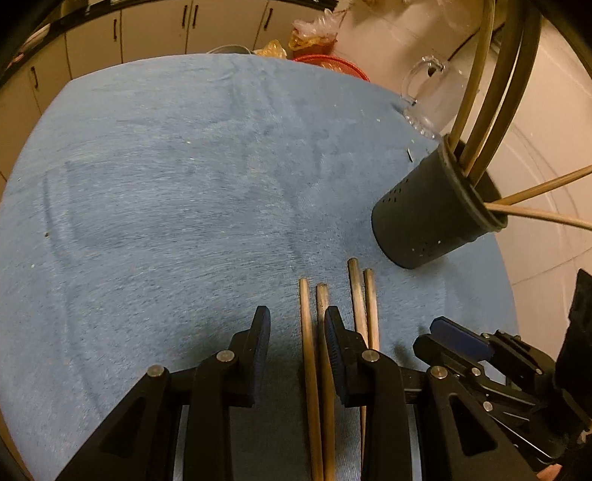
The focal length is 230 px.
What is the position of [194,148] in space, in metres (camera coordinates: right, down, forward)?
(-0.085, -0.079, 0.170)

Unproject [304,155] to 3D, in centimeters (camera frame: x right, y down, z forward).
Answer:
(0.8, -7.9, 20.5)

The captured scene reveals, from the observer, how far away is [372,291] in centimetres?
16.5

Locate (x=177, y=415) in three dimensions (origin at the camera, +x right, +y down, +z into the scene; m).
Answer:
(-0.044, 0.063, 0.058)

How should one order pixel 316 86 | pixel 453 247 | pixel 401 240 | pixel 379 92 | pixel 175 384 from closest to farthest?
1. pixel 175 384
2. pixel 453 247
3. pixel 401 240
4. pixel 316 86
5. pixel 379 92

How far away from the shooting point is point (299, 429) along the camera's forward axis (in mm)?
110

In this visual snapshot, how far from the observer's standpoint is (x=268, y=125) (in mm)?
209

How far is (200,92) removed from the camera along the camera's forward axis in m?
0.204

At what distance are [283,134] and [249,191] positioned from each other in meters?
0.081

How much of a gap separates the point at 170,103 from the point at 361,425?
13.28 inches

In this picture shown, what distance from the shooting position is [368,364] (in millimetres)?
71

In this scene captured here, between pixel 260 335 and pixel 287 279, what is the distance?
0.059m

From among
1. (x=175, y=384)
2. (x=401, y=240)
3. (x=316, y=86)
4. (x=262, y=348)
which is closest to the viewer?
(x=175, y=384)

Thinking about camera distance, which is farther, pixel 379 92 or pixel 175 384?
pixel 379 92

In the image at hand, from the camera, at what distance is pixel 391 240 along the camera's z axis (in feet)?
0.588

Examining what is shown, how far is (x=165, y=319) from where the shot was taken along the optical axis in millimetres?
115

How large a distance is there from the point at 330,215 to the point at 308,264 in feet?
0.159

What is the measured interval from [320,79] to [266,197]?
0.864 ft

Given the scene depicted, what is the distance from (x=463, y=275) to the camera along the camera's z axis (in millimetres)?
223

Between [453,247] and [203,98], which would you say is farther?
[203,98]

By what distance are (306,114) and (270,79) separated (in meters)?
0.088

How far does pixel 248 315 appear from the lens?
133 millimetres

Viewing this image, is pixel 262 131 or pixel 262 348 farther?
pixel 262 131
